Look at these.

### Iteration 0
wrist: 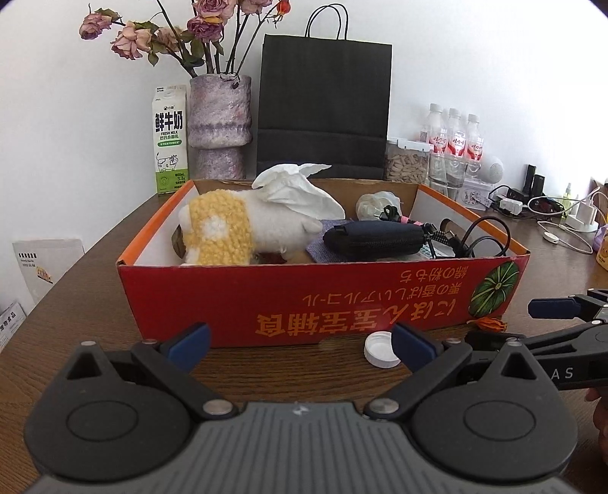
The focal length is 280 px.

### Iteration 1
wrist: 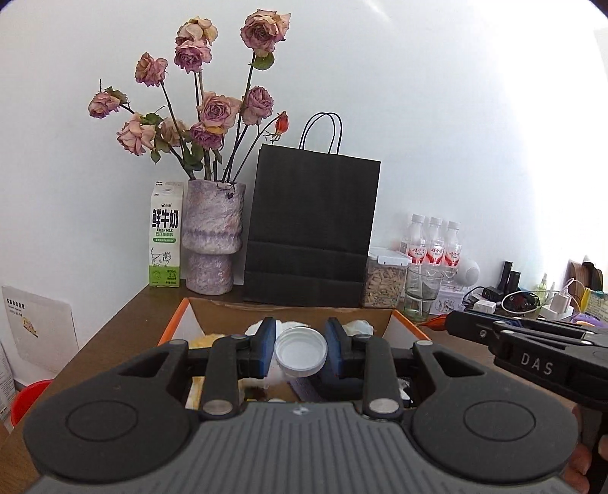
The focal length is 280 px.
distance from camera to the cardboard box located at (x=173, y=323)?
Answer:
308 mm
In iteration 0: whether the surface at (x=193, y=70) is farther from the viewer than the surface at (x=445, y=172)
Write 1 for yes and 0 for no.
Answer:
0
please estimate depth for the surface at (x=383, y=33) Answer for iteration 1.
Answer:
587 mm
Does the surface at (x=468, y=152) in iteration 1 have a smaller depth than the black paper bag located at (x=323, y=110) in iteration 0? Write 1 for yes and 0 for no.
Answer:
0
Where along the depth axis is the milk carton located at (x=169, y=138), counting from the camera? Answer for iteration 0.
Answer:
503 mm
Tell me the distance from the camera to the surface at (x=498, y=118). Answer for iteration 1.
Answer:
670 mm
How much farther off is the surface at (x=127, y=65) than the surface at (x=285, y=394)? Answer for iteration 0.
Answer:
321 mm
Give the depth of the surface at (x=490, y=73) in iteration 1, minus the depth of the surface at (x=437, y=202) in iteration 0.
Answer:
286 mm
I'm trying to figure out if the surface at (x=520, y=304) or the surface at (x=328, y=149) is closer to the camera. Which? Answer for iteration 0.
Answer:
the surface at (x=520, y=304)
